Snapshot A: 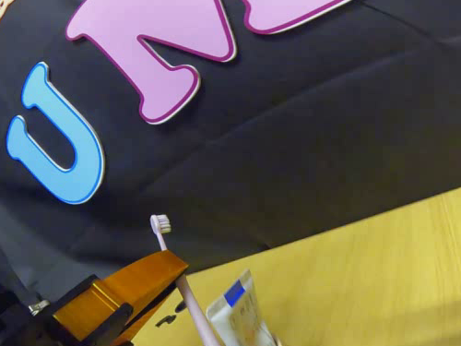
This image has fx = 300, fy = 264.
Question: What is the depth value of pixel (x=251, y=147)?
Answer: It's 420 millimeters away.

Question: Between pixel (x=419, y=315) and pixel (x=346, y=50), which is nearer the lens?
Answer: The closer one is pixel (x=419, y=315).

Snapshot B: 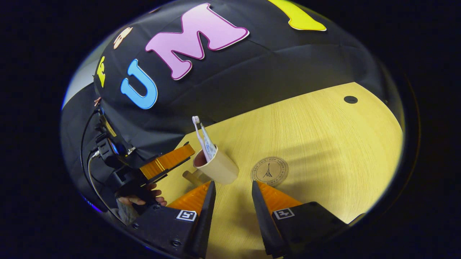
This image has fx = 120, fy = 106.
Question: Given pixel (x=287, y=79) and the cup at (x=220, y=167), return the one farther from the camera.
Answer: Looks like pixel (x=287, y=79).

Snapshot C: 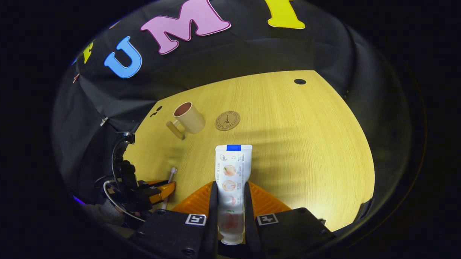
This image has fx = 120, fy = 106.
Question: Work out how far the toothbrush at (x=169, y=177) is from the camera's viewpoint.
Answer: 325 millimeters from the camera.

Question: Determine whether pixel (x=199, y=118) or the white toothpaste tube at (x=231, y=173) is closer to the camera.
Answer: Closer: the white toothpaste tube at (x=231, y=173)

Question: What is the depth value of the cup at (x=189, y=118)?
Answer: It's roughly 379 millimeters from the lens.

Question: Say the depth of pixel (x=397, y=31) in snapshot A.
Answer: I'd say 261 millimeters.

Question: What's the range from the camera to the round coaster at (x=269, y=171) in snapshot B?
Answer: The depth is 233 millimeters.

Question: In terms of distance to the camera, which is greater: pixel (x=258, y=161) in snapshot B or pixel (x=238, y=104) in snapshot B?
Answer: Pixel (x=238, y=104) in snapshot B is the more distant one.

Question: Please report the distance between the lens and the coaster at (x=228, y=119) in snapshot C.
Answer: The coaster at (x=228, y=119) in snapshot C sits about 411 millimeters away.

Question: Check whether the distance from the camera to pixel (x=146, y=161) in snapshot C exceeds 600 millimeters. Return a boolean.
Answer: false

